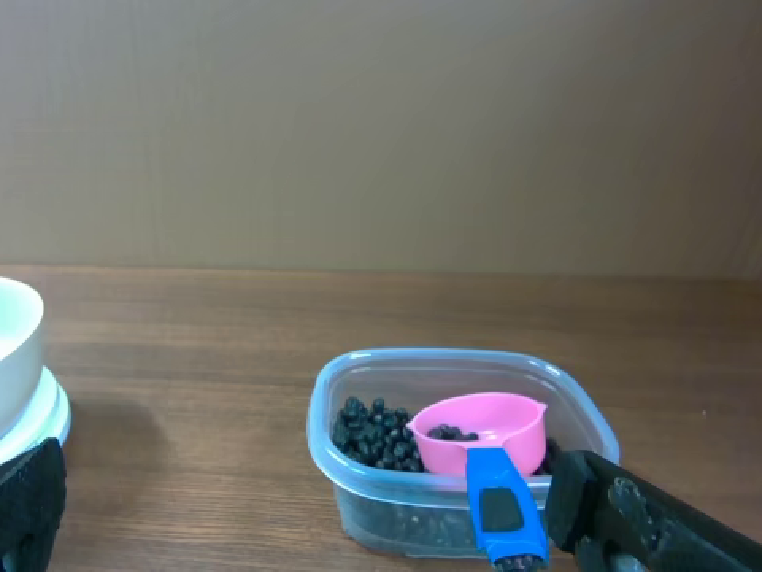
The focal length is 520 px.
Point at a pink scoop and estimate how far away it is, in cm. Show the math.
Position in the image: (499, 415)
Opposite edges: (414, 432), (543, 435)
Apparent size = √((543 − 414)² + (435 − 432)²) = 129 px
True size ≈ 7.2 cm
Distance = focal length × true size / apparent size = 520 × 7.2 / 129 = 29.0 cm
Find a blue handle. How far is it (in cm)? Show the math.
Position in the image: (502, 502)
Opposite edges: (470, 512), (534, 500)
Apparent size = √((534 − 470)² + (512 − 500)²) = 65 px
True size ≈ 2.6 cm
Distance = focal length × true size / apparent size = 520 × 2.6 / 65 = 20.8 cm
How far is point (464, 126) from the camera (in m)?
0.557
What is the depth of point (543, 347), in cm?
48.3
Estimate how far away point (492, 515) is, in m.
0.199
